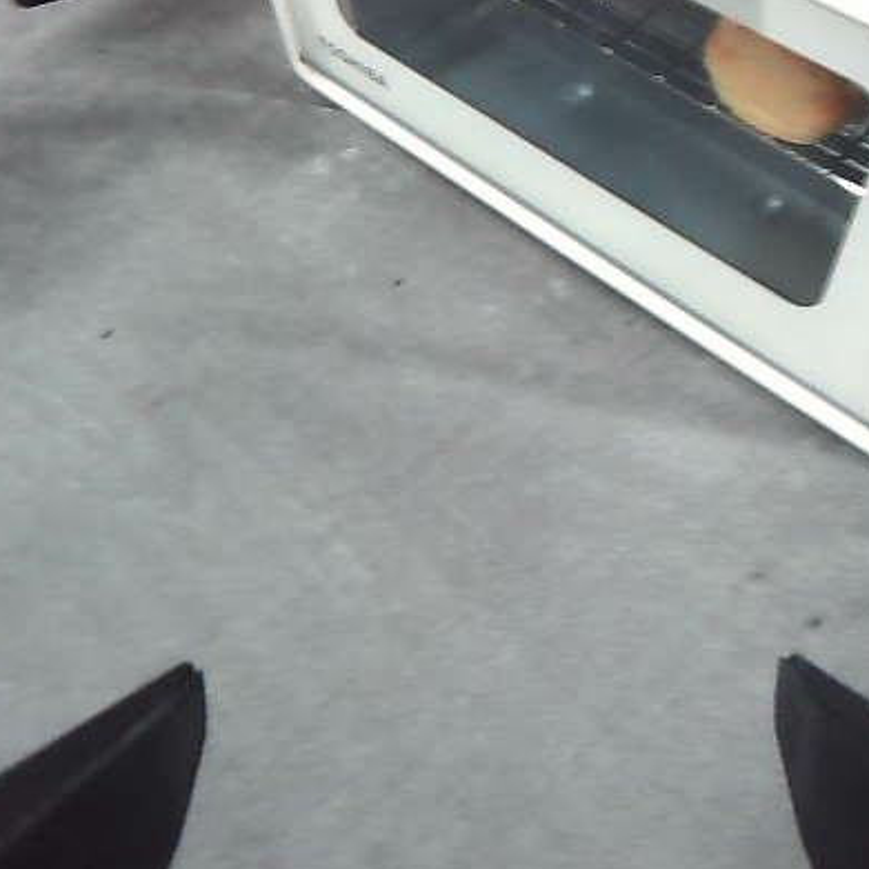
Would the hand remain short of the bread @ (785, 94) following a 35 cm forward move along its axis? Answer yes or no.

No

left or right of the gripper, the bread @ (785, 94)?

I'd say right.

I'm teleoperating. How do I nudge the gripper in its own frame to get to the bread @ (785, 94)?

The gripper should go 8.9 cm to the right, 6.3 cm up and 21.8 cm forward.

